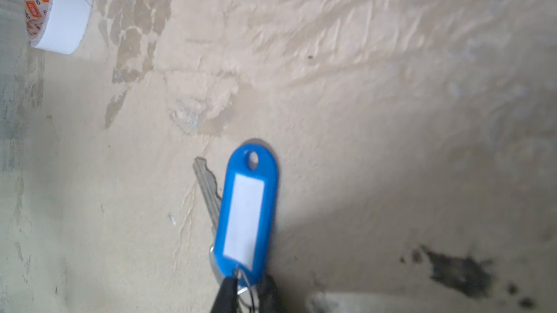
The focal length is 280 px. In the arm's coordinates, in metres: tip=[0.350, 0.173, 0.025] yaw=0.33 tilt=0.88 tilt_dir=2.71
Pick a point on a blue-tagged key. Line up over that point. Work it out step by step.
Blue-tagged key: at (244, 212)
Going straight down, the gripper lands at: (250, 291)
Gap right in the image ≈ -0.002 m
Gap up in the image ≈ 0.025 m
Image right, in the arm's axes = (cos(yaw), sin(yaw)) = (cos(0.33), sin(0.33)) = (0.946, 0.324)
Image up, in the arm's axes = (-sin(yaw), cos(yaw)) = (-0.324, 0.946)
Move = gap right × image right + gap up × image up = -0.002 × (0.946, 0.324) + 0.025 × (-0.324, 0.946) = (-0.010, 0.023) m
New position = tip + move = (0.350, 0.173) + (-0.010, 0.023) = (0.340, 0.196) m
Distance to move = √((-0.010)² + 0.023²) = 0.025 m
Lined up already (within 0.02 m)? 0.025 ≥ 0.02, so no
